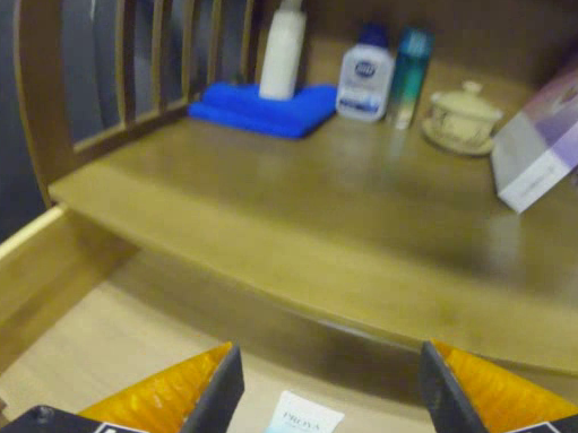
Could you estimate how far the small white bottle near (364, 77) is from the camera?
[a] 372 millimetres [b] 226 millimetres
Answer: [a] 372 millimetres
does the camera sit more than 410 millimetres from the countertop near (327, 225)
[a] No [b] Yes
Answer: [a] No
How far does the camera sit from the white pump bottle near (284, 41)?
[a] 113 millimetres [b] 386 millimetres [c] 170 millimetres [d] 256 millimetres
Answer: [b] 386 millimetres
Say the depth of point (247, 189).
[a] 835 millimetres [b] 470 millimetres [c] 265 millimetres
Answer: [c] 265 millimetres
